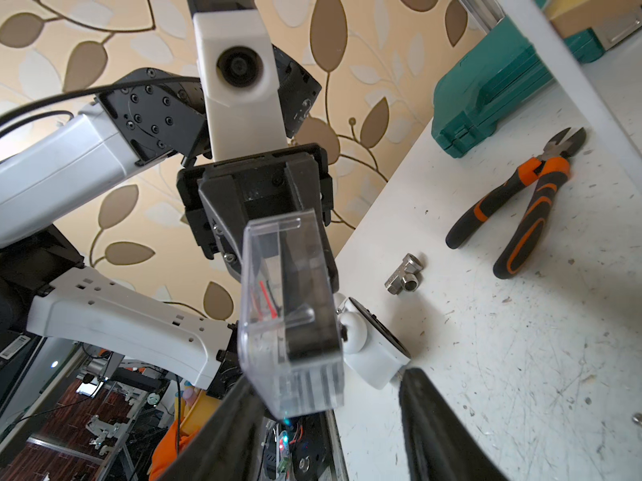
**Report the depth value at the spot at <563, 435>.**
0.157 m.

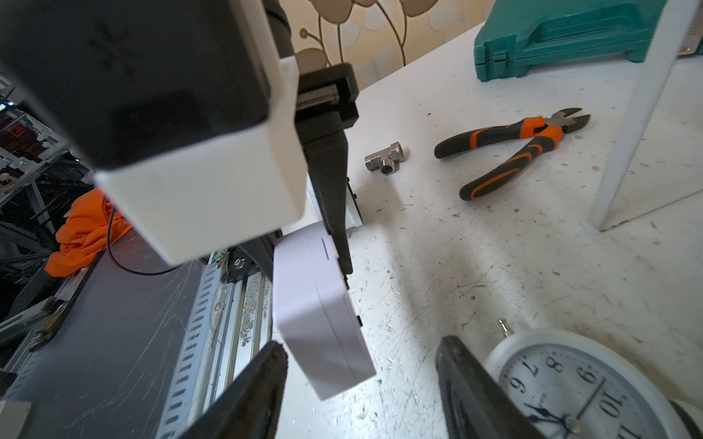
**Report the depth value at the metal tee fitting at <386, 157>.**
0.326 m.

